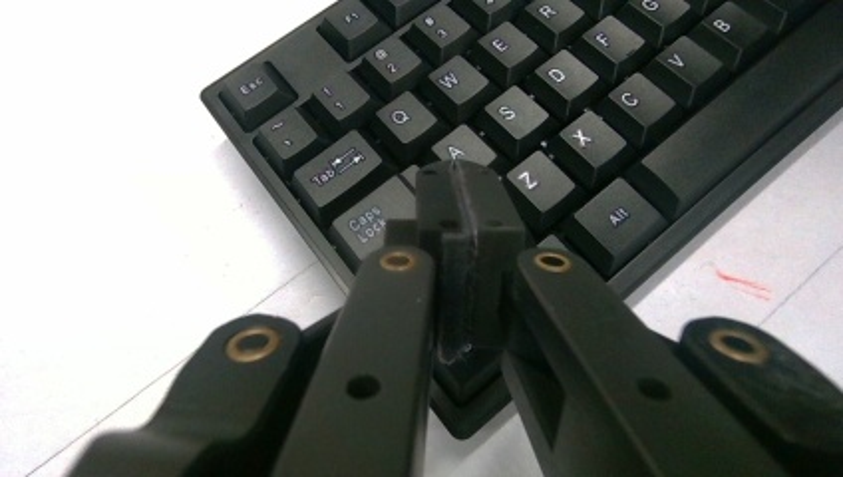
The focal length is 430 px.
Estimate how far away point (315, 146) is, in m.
0.122
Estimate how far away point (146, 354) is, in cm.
12.4
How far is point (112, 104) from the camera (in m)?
0.159
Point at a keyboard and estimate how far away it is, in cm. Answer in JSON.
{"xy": [631, 104], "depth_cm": 11.6}
